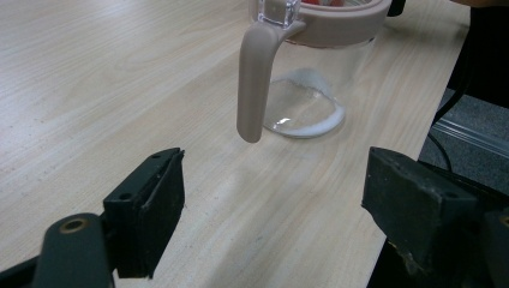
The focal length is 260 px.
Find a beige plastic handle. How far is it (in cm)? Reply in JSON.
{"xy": [265, 35], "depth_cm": 12.3}
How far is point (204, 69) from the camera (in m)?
0.25
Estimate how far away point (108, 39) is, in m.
0.28
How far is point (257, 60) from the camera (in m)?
0.13
